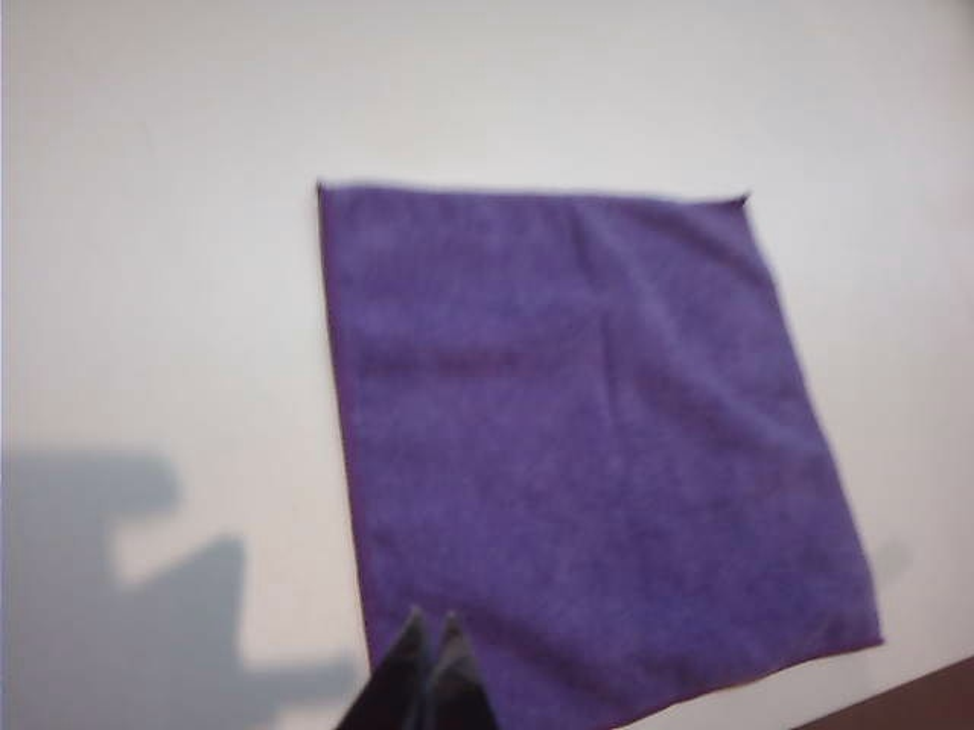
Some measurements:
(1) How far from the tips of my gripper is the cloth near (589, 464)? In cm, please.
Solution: 27.8 centimeters.
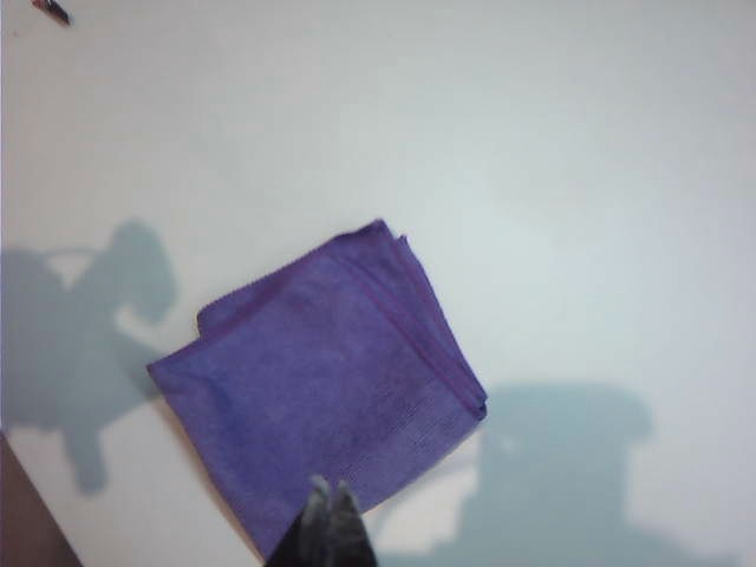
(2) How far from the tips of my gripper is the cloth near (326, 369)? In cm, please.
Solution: 23.4 centimeters.
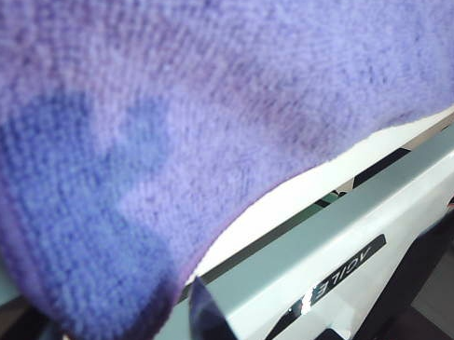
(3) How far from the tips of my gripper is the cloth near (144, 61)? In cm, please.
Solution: 5.2 centimeters.
